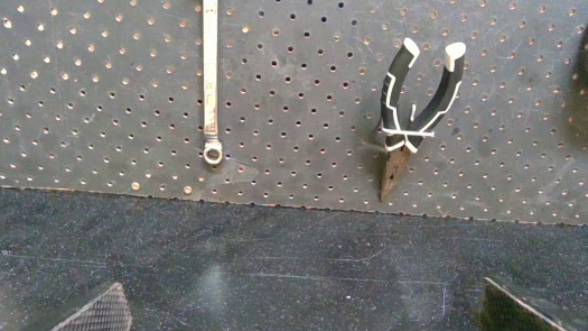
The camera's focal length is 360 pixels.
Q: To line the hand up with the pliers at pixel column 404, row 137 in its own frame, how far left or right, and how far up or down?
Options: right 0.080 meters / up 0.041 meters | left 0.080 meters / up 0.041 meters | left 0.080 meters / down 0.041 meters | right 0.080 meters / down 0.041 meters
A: right 0.080 meters / down 0.041 meters
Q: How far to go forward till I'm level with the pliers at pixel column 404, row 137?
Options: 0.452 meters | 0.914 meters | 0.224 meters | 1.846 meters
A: 0.224 meters
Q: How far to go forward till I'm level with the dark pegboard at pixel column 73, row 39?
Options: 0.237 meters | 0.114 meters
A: 0.237 meters
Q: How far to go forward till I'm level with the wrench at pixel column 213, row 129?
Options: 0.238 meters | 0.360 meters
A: 0.238 meters
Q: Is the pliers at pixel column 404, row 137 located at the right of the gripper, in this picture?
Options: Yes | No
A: Yes
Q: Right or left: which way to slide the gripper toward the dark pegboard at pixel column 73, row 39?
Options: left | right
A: left
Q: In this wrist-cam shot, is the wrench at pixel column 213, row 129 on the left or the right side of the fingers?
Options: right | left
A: left
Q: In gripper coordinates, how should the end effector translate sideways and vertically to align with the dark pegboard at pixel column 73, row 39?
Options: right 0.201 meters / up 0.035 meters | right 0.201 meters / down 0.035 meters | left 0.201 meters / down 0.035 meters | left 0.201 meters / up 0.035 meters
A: left 0.201 meters / up 0.035 meters
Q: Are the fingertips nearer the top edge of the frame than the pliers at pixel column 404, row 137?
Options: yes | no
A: no
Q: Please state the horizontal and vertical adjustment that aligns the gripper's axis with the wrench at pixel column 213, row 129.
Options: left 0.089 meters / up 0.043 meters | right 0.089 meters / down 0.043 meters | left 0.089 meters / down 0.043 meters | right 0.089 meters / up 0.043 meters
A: left 0.089 meters / down 0.043 meters
